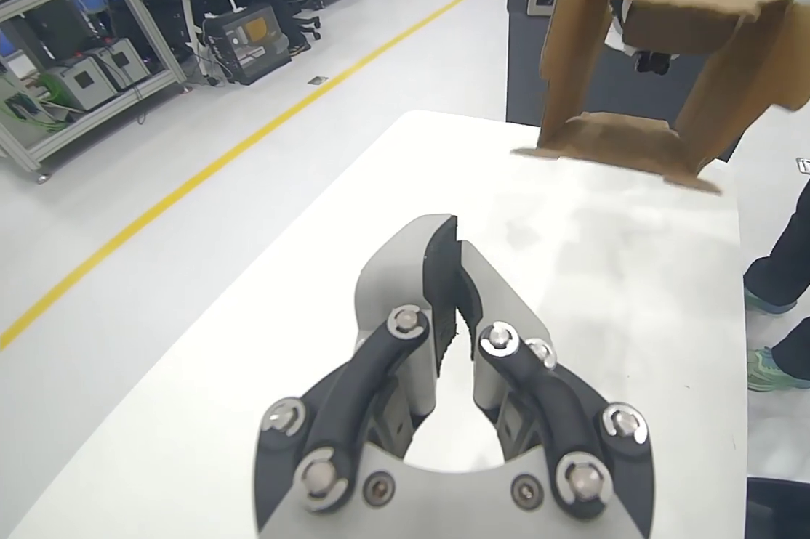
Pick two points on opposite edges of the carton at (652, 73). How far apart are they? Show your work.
Actual span ~ 9.5 cm
Edges: (542, 51), (803, 105)
Span in the image = sqrt((803 - 542)**2 + (105 - 51)**2) = 267 px
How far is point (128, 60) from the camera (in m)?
2.203
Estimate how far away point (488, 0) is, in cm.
338.4
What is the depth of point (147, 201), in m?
1.704
